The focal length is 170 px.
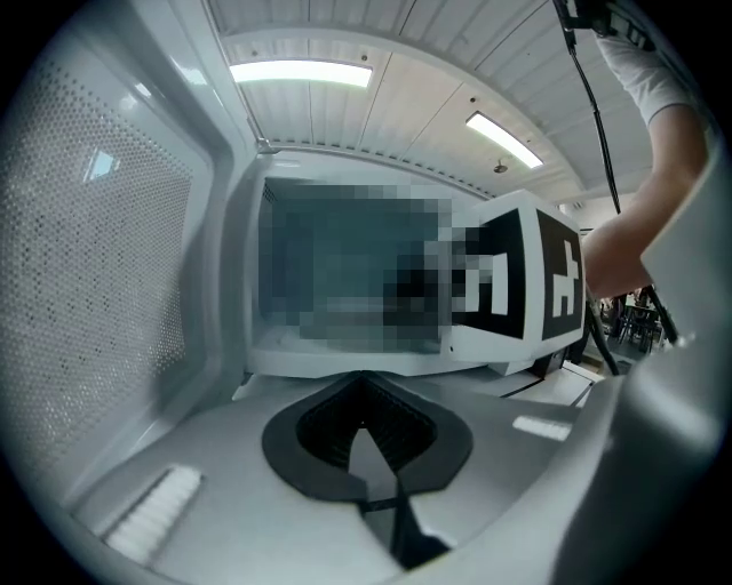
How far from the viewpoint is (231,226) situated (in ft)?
0.371

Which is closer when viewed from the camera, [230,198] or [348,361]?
[230,198]

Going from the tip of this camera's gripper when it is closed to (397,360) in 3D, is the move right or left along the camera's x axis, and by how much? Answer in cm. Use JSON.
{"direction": "right", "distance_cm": 3.0}

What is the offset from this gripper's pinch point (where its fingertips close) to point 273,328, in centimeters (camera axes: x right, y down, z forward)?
(-11.8, -0.4, 8.4)

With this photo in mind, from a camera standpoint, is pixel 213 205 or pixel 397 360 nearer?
pixel 213 205

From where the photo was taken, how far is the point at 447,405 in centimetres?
6.4

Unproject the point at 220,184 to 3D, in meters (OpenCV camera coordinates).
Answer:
(-0.099, -0.072, 0.087)

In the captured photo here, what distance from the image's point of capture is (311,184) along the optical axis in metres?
0.156

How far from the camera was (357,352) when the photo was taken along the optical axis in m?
0.180

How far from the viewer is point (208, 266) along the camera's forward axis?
9.5 centimetres

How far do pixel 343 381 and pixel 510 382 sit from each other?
9.93 inches

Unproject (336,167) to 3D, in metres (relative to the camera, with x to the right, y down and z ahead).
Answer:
(-0.026, -0.119, 0.148)

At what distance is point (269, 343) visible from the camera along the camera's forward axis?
166mm

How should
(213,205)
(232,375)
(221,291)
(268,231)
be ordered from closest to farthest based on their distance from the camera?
1. (213,205)
2. (221,291)
3. (232,375)
4. (268,231)

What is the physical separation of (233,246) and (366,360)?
0.168m

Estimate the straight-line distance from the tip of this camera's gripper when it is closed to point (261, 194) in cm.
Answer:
18.0

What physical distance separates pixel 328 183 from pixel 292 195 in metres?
0.055

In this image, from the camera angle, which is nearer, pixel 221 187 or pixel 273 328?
pixel 221 187

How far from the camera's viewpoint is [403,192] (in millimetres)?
170

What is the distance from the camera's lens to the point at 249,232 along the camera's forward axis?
0.140 meters

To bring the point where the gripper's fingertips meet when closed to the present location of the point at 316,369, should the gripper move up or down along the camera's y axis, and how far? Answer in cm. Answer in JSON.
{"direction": "down", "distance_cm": 3.2}

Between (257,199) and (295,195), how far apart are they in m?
0.052

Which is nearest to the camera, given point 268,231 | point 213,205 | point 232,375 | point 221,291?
point 213,205

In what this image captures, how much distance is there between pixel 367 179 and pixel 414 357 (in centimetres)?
19.8

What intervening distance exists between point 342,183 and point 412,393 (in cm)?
17.8

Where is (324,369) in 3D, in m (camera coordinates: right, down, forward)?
(-0.041, 0.085, 0.169)

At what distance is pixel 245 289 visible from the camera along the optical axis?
0.145m
